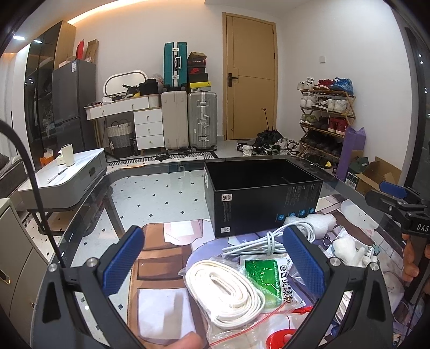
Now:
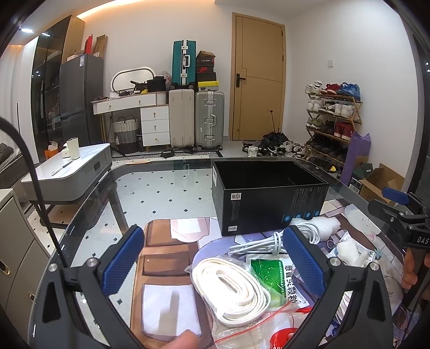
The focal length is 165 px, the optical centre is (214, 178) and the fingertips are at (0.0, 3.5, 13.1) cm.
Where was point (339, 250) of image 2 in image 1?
[336, 248]
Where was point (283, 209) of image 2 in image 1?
[276, 208]
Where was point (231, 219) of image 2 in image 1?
[224, 221]
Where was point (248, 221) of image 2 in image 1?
[242, 222]
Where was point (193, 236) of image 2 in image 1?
[186, 238]
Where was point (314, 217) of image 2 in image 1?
[309, 214]
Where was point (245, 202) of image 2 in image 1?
[237, 202]
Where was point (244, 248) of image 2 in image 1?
[238, 249]
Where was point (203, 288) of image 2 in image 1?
[196, 291]
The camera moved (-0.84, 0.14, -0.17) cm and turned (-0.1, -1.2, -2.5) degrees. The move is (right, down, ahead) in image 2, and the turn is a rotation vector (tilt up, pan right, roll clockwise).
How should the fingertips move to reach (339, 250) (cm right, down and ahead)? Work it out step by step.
Match in image 1: (336, 248)
Lens distortion: too large to triangulate
Estimated depth ≈ 16.2 cm
Right of the camera ≈ 17.3 cm
Down from the camera ≈ 10.0 cm
Offset = (right, down, depth) - fingertips = (17.3, 10.0, 16.2) - (0.0, 3.5, 13.1) = (17.3, 6.5, 3.1) cm
Would the fingertips close on that exact spot? no
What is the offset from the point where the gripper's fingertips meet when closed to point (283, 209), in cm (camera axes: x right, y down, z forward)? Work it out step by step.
Match in image 1: (276, 208)
Lens distortion: small
Without the rotation = (276, 208) rotated by (0.1, 1.2, 2.5) degrees = (279, 211)
Shift in x = 279 - 283 = -4 px, too small to triangulate
Estimated depth ≈ 22.4 cm
Right of the camera ≈ 10.1 cm
Down from the camera ≈ 4.5 cm
Offset = (right, down, depth) - fingertips = (10.1, 4.5, 22.4) - (0.0, 3.5, 13.1) = (10.1, 1.0, 9.3) cm
Would the fingertips close on that exact spot? no
